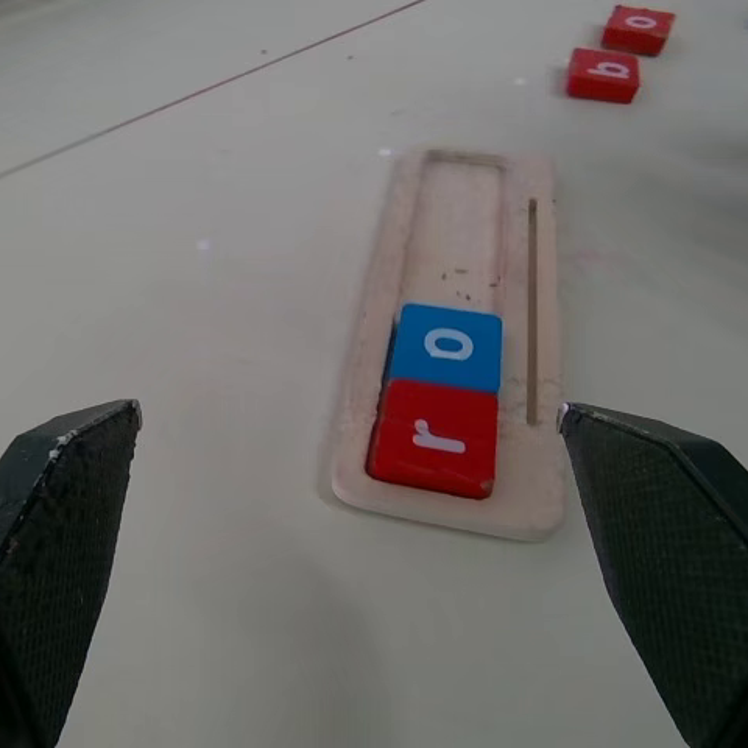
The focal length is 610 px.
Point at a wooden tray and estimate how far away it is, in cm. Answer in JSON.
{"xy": [466, 240], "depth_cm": 21.7}
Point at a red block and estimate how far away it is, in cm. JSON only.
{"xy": [435, 437], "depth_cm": 16.0}
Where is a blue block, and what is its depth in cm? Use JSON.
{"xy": [444, 346], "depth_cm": 17.8}
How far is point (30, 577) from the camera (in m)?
0.06
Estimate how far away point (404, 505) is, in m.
0.15
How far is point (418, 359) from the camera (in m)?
0.17
